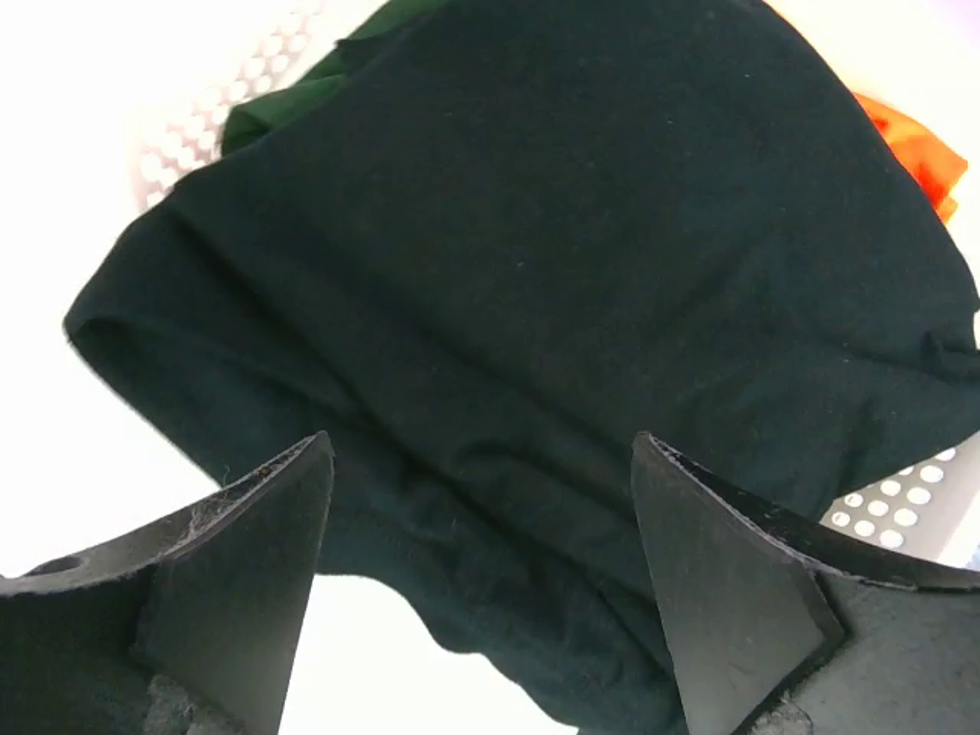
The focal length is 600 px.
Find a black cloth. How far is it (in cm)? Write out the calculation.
Location: (573, 225)
Opposite edges: (322, 566), (816, 56)
Size in the image = sqrt((816 - 322)^2 + (566 - 56)^2) = 710 px
Real size ≈ 24.7 cm
Distance = focal length * real size / size in the image = 600 * 24.7 / 710 = 20.9 cm
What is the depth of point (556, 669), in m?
0.187
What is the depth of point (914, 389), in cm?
22.7
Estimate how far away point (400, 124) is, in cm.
19.8
